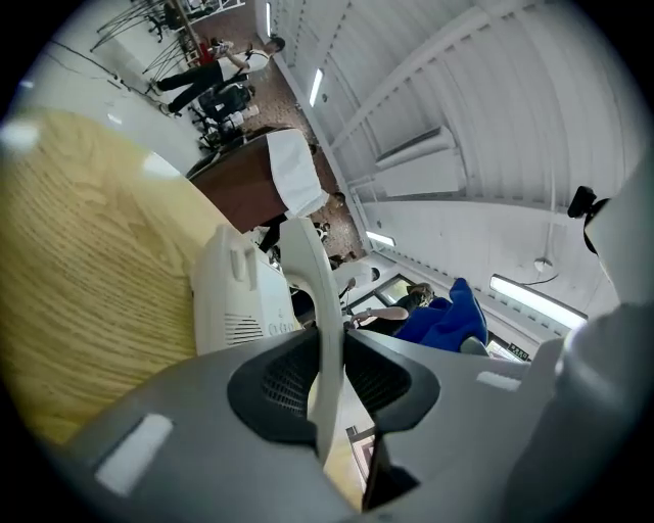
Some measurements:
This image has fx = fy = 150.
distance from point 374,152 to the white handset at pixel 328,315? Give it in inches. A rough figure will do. 138
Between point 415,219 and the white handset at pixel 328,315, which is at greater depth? point 415,219
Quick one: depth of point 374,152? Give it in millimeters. 2719
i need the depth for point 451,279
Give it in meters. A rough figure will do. 2.49
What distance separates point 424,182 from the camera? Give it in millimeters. 1760
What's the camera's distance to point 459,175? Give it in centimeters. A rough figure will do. 134
